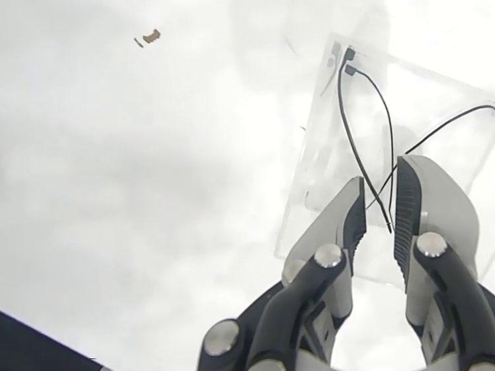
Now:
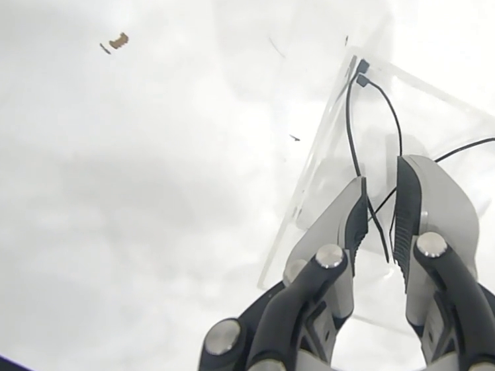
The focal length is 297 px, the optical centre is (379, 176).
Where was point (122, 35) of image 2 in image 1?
[155, 31]
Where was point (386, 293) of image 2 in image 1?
[381, 272]
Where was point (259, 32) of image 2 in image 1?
[275, 32]
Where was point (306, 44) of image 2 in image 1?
[316, 45]
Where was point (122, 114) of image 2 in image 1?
[148, 101]
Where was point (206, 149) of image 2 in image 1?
[222, 136]
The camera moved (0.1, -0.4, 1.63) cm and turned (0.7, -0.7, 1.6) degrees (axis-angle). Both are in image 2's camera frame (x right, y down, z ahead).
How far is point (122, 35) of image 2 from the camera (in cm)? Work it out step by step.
In image 1: (155, 31)
Lens distortion: small
Without the rotation = (155, 31) rotated by (-0.7, 0.7, -1.6) degrees = (158, 43)
Shift in x = 158 − 122 = 36 px
Pixels from centre = 158 − 379 = -221 px
Depth = (focal length × move right − pixels from centre × move ahead) ÷ shift = (297 × 0.1 − (-221) × 1.63) ÷ 36 = (29.7 − (-360.23)) ÷ 36 = 389.93 ÷ 36 = 10.8 cm
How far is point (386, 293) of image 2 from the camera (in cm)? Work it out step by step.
In image 1: (381, 272)
Lens distortion: small
Without the rotation = (381, 272) rotated by (-0.7, 0.7, -1.6) degrees = (387, 276)
Shift in y = 276 − 293 = -17 px
Pixels from centre = 276 − 176 = 100 px
Depth = (focal length × move down − pixels from centre × move ahead) ÷ shift = (297 × (-0.4) − 100 × 1.63) ÷ (-17) = (-118.8 − 163) ÷ (-17) = -281.8 ÷ (-17) = 16.6 cm
